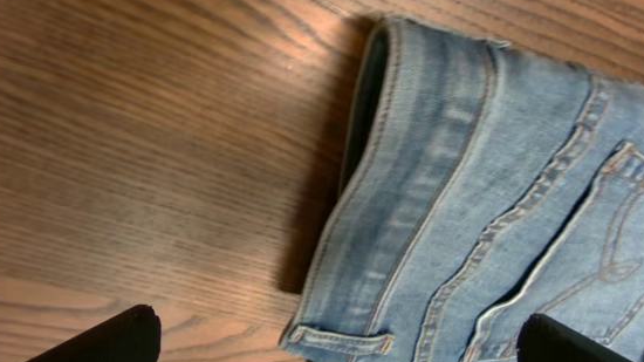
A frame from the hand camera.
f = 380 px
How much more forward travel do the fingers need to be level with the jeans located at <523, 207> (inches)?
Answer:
That'd be 2.8 inches.
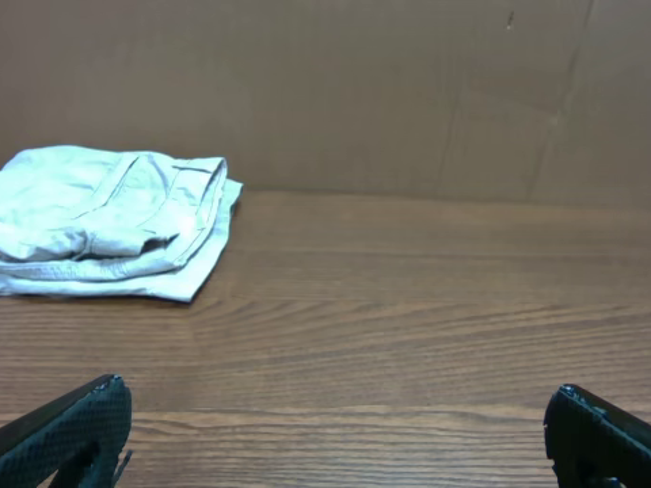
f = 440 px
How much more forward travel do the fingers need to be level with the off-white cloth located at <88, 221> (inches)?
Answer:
That'd be 12.3 inches.
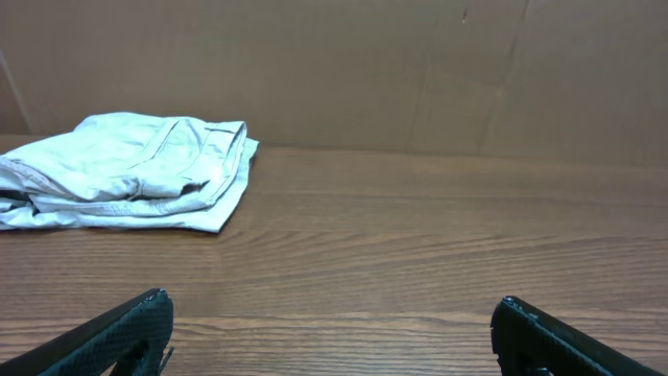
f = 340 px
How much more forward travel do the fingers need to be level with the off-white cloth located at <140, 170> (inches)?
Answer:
That'd be 12.3 inches.
